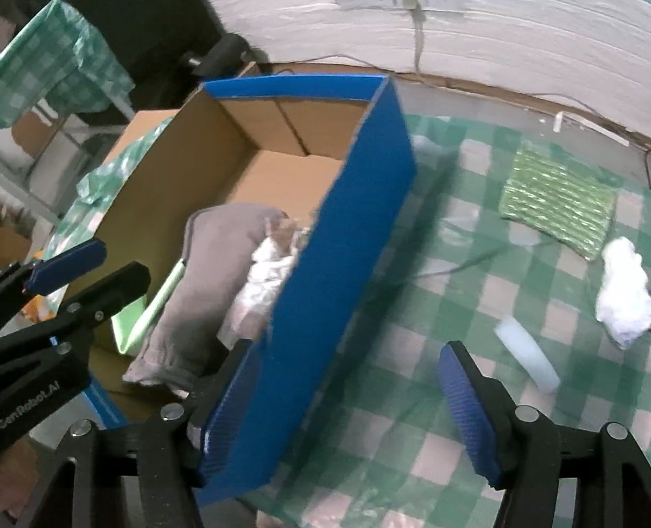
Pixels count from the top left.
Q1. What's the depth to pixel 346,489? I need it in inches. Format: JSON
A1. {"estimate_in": 8.2}

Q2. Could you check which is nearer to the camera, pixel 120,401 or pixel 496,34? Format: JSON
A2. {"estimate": "pixel 120,401"}

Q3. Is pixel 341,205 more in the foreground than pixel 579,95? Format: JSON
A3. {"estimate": true}

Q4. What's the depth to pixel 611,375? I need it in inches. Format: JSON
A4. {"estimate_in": 7.6}

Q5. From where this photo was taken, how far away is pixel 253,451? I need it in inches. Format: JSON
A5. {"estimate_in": 7.3}

